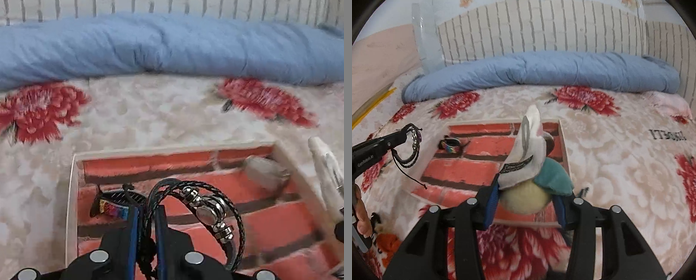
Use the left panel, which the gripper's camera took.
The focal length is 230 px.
Question: How much further from the camera does the surface at (x=110, y=157) appear to be than the tray near (x=73, y=203)?
Answer: ~6.7 centimetres

Question: What's the range from the camera to the surface at (x=239, y=70)?
Answer: ~65.9 centimetres

Question: Taking depth into account, what's the distance between the surface at (x=208, y=3) and the tray near (x=73, y=203)?
Answer: ~102.1 centimetres

Question: How much distance separates the camera from the surface at (x=71, y=191)?
Answer: ~25.0 centimetres

